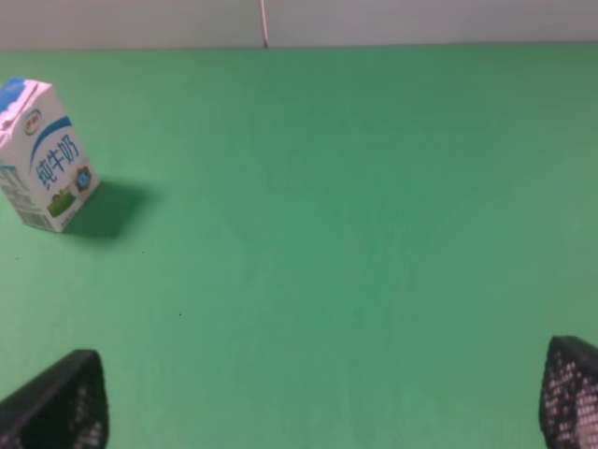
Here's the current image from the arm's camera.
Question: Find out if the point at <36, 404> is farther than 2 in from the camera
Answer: yes

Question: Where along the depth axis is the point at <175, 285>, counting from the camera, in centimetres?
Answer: 45.1 cm

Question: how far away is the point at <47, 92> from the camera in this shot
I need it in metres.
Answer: 0.446 m

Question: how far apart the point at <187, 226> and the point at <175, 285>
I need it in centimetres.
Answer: 6.2 cm

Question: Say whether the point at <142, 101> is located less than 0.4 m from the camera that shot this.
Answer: no

